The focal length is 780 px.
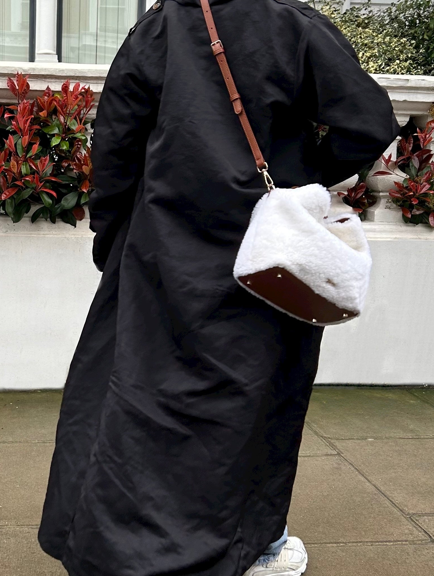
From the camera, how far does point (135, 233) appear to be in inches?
85.6

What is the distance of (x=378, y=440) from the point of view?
4.09m

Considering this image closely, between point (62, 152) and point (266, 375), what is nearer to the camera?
point (266, 375)

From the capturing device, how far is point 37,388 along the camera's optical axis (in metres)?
4.48

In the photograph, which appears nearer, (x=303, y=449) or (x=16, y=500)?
(x=16, y=500)

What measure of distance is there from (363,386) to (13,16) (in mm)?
6931

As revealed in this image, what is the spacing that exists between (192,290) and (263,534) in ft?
2.61

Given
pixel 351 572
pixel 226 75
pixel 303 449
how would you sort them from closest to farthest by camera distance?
1. pixel 226 75
2. pixel 351 572
3. pixel 303 449

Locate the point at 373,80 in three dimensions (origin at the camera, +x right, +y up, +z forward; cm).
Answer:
(41, 55, 207)

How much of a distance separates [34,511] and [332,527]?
118cm

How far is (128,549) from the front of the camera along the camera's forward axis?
2.06 m

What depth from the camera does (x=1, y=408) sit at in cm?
423

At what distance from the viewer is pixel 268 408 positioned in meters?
2.19

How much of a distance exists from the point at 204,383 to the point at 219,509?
1.15 feet

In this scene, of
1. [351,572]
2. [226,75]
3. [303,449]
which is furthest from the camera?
[303,449]

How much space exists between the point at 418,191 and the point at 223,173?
9.22 ft

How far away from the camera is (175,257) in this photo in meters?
2.09

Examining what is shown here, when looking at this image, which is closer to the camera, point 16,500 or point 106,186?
point 106,186

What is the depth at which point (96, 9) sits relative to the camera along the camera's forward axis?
9.68m

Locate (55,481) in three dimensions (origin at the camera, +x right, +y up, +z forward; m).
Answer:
(-0.48, -0.57, 2.31)

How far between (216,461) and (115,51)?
28.0 ft

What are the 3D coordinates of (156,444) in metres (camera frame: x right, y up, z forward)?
(-0.16, -0.42, 2.10)

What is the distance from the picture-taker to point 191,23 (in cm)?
210
